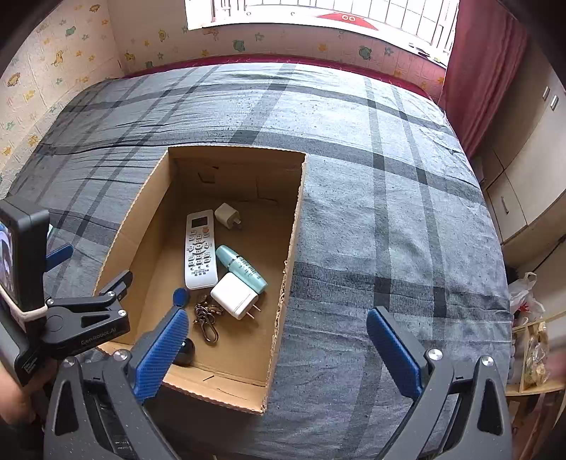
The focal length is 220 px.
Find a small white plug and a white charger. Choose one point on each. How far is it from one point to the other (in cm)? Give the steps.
Small white plug: pixel (226, 214), depth ≈ 32.7 cm
White charger: pixel (233, 295), depth ≈ 26.8 cm
Difference in the image plane ≈ 11.4 cm
Depth difference = 32.7 − 26.8 = 5.9 cm
Straight-line distance = √(difference in the image plane² + depth difference²) = √(11.4² + 5.9²) = 12.8 cm
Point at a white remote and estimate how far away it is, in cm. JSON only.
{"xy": [199, 247], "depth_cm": 30.5}
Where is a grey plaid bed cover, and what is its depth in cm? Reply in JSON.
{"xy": [371, 212], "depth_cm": 36.3}
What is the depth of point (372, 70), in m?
0.813
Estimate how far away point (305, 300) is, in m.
0.292
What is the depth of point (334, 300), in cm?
29.2
